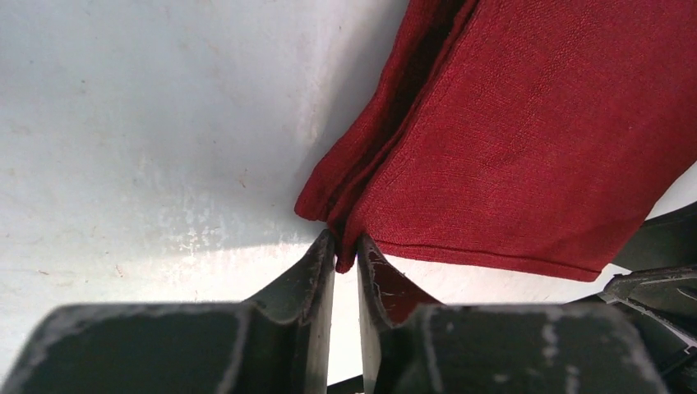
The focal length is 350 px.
How far is the spot at pixel x=120, y=37 from me, looking through this camera?
Answer:
Around 8.3 cm
As seen in the photo, which lies farther from the camera: the spot at pixel x=57, y=244 or the spot at pixel x=504, y=262?
Answer:
The spot at pixel x=504, y=262
I need the depth offset of the spot at pixel x=645, y=288 relative to the spot at pixel x=168, y=111, please.
Answer:
Around 12.6 cm
